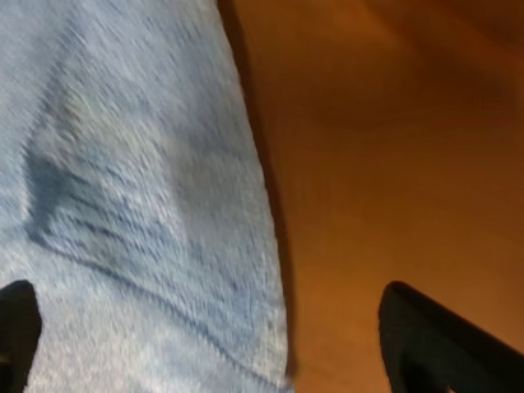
Compute the distance from the fingertips to the cloth seen at 26,148. No need to be exact.
Answer:
104 mm
